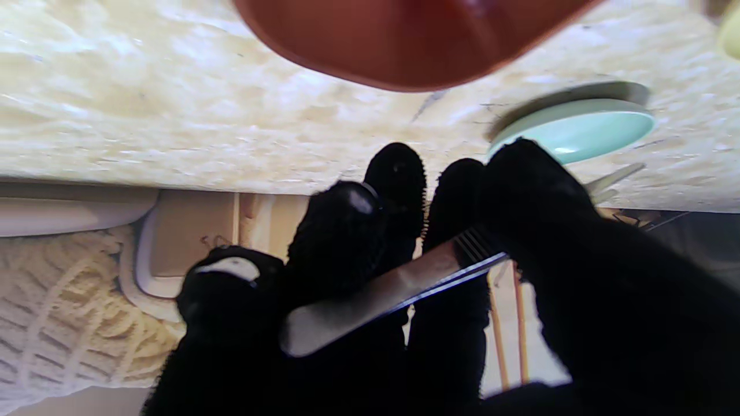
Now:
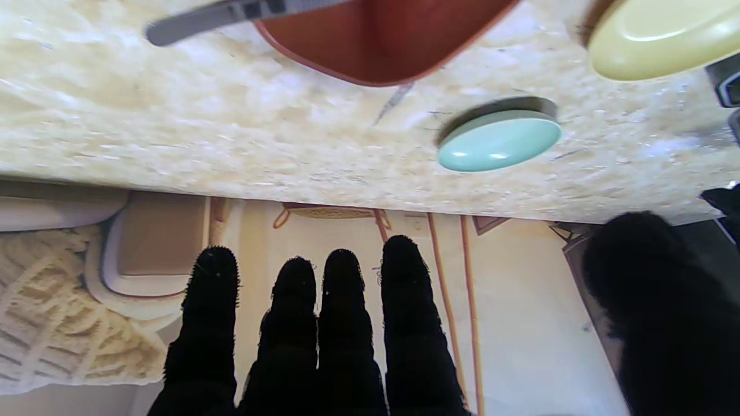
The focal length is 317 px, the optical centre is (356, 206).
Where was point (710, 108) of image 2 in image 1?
out of view
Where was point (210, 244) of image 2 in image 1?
[240, 241]
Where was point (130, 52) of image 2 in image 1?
[127, 60]
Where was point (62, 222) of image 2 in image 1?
[96, 224]
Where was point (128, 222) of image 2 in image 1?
[160, 221]
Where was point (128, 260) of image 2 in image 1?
[160, 261]
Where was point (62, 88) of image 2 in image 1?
[66, 99]
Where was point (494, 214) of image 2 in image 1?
hidden
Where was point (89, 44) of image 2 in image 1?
[80, 52]
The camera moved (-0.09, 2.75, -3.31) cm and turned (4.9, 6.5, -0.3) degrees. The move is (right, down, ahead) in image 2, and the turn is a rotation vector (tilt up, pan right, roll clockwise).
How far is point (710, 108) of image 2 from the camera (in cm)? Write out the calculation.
Match in image 1: out of view, so can't triangulate
Depth ≈ 26.4 cm
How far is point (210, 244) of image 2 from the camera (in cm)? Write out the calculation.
Match in image 1: (240, 241)
Lens distortion: small
Corrected for the turn = (240, 241) rotated by (-4.9, -6.5, 0.3) degrees = (195, 271)
Shift in y = 271 − 244 = 27 px
Pixels from centre = 271 − 206 = 65 px
Depth = (focal length × move down − pixels from centre × move ahead) / shift = (317 × 2.75 − 65 × (-3.31)) / 27 = (871.75 − (-215.15)) / 27 = 1086.9 / 27 = 40.3 cm
